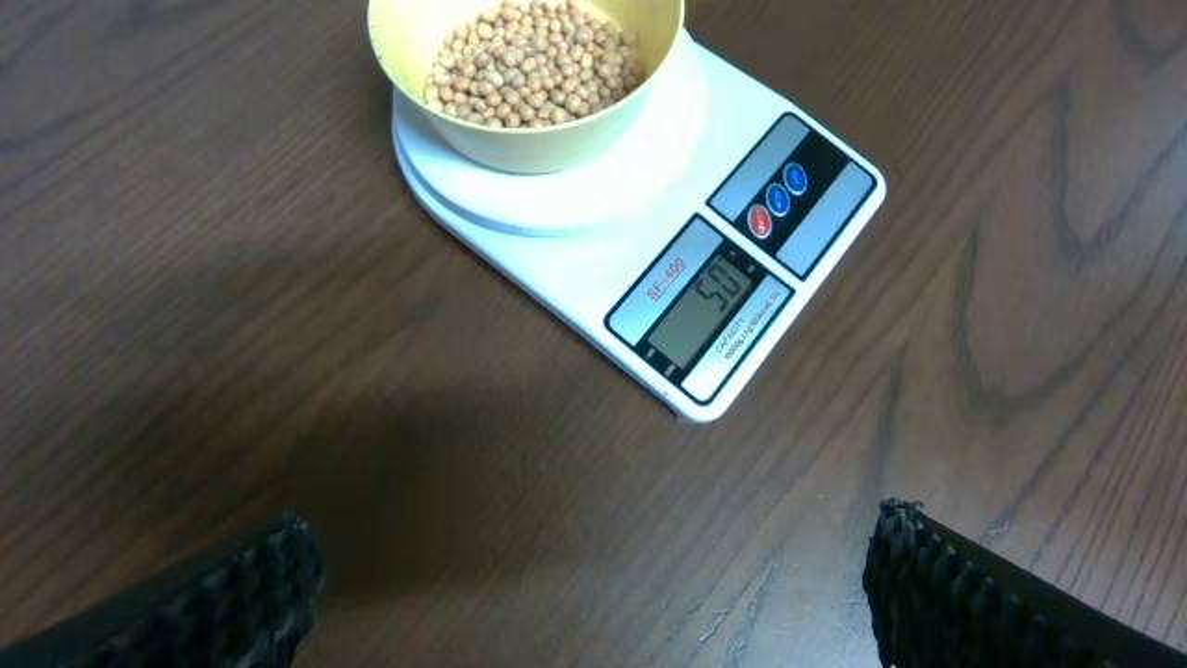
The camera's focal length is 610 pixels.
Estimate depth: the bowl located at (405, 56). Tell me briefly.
23.8 centimeters or so.
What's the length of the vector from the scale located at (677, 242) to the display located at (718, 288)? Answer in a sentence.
My estimate is 2.7 centimeters.
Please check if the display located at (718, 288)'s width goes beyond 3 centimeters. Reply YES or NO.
NO.
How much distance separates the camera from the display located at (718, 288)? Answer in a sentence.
The depth is 25.6 centimeters.
